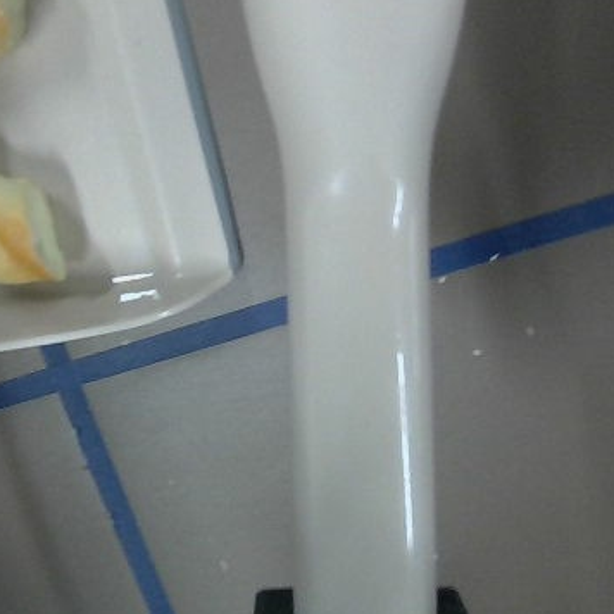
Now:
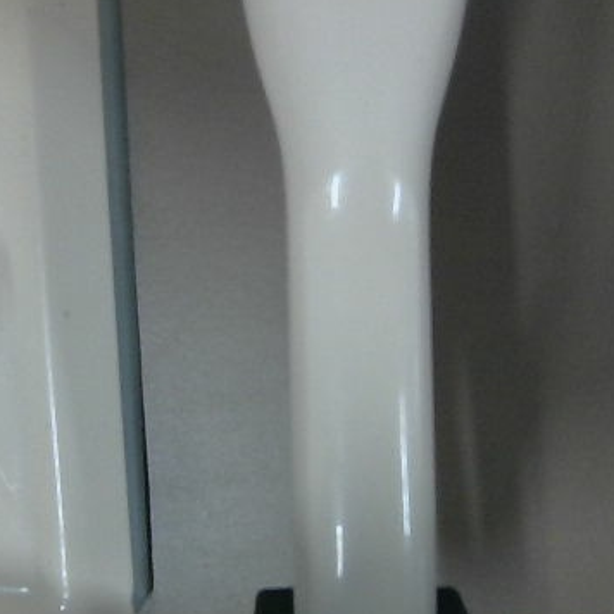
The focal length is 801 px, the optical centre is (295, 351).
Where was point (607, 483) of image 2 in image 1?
[574, 86]
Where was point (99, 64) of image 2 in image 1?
out of view
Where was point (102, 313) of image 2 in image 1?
[163, 38]
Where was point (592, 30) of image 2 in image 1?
out of view
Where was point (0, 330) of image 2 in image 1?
[90, 71]
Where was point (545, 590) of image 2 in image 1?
[542, 185]
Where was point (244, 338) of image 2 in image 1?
hidden
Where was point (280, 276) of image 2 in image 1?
out of view
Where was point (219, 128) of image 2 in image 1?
out of view
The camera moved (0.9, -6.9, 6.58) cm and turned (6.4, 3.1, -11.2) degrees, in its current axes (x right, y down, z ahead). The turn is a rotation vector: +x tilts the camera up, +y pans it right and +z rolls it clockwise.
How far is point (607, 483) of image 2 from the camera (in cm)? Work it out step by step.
Same point in image 1: (574, 86)
Lens distortion: small
With the camera's turn undone = (574, 86) rotated by (-6.4, -3.1, 11.2) degrees = (555, 237)
Shift in y = 237 - 483 = -246 px
Pixels from centre = 237 - 351 = -114 px
Depth = (focal length · move down - pixels from centre · move ahead) / shift = (801 · (-6.9) - (-114) · 6.58) / (-246) = (-5526.9 - (-750.12)) / (-246) = -4776.78 / (-246) = 19.4 cm
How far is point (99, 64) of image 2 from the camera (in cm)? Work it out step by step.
Same point in image 1: out of view, so can't triangulate
Depth ≈ 18.6 cm
